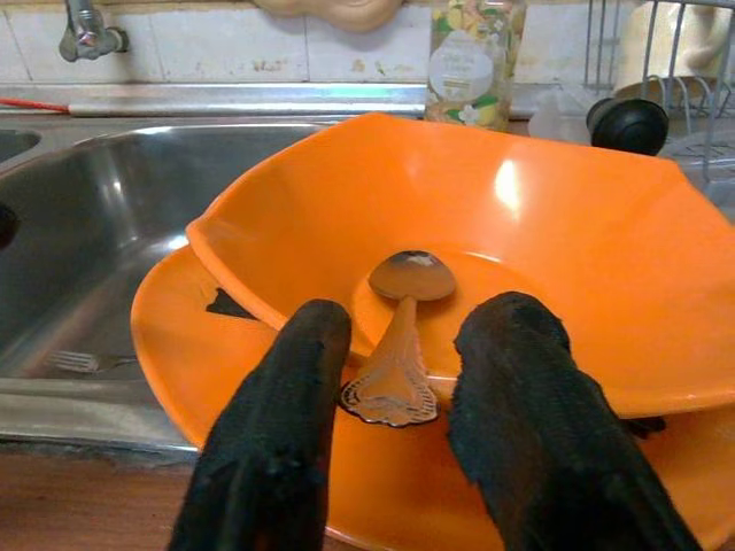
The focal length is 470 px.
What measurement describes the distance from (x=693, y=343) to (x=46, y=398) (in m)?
0.231

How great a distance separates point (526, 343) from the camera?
80mm

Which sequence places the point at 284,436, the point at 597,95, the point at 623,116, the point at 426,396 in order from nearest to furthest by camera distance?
the point at 284,436
the point at 426,396
the point at 623,116
the point at 597,95

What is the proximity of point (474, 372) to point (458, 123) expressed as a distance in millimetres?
377

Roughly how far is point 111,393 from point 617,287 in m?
0.207

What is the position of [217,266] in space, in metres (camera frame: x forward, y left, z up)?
(0.133, 0.043, 0.001)

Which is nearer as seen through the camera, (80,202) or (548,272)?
(548,272)

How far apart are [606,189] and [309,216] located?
139mm

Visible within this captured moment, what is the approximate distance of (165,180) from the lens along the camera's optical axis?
1.711 feet

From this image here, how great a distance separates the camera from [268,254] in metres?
0.175

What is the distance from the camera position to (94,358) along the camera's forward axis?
1.398 feet

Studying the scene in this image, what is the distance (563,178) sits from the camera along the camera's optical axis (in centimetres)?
22.8

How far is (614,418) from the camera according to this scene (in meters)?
0.064

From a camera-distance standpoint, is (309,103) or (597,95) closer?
(597,95)

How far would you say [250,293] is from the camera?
12.5 centimetres

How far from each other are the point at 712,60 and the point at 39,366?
62.4 cm

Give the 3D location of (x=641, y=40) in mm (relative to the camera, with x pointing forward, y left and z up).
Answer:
(384, -228, 192)

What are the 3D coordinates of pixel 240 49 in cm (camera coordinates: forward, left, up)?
(54.2, 15.0, 26.1)

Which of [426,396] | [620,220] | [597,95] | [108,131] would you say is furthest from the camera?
[108,131]

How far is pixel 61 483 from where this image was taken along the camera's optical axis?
0.155 m

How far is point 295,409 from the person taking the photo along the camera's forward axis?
2.62 inches

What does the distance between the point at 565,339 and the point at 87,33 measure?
595mm

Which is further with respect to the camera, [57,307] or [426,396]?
[57,307]
